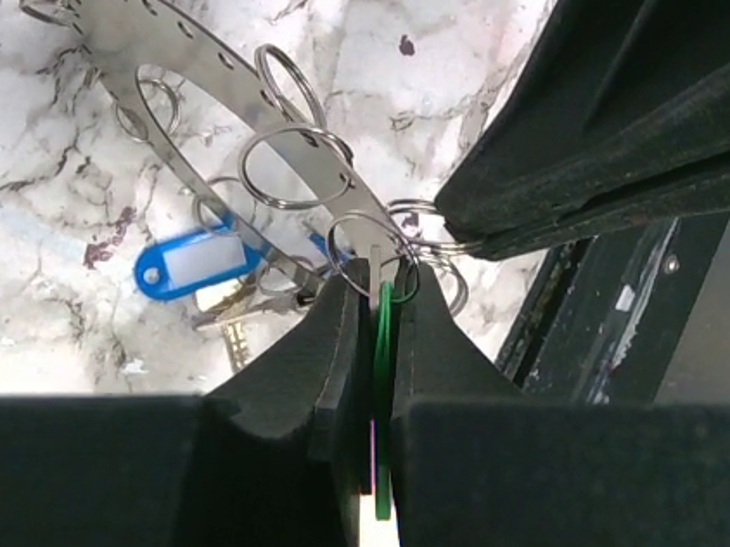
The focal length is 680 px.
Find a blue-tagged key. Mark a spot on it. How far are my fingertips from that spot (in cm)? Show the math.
Where the fingertips would meet: at (388, 279), depth ~ 14.9 cm
Blue-tagged key: at (189, 262), depth ~ 25.7 cm
Ahead = object depth - fingertip depth = 25.7 - 14.9 = 10.8 cm
Right of the fingertips ~ -8.1 cm
Down from the fingertips ~ 0.7 cm
Total distance = sqrt(ahead**2 + right**2 + down**2) = sqrt(10.8**2 + (-8.1)**2 + 0.7**2) = 13.5 cm
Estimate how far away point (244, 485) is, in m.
0.048
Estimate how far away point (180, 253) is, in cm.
25.5
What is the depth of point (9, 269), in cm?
22.3
